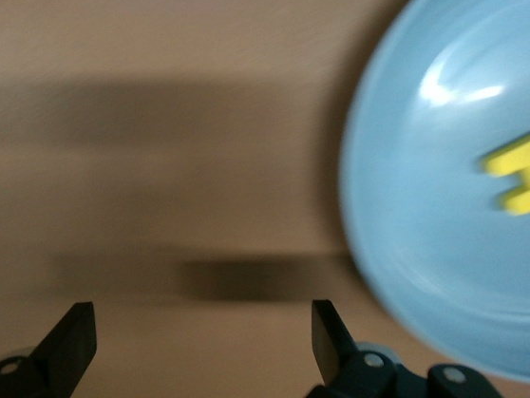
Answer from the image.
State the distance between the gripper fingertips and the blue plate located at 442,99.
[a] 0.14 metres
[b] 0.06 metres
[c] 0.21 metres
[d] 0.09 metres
[a] 0.14 metres
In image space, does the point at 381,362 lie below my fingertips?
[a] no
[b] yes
[b] yes
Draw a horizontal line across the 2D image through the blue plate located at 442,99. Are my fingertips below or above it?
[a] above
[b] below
[b] below
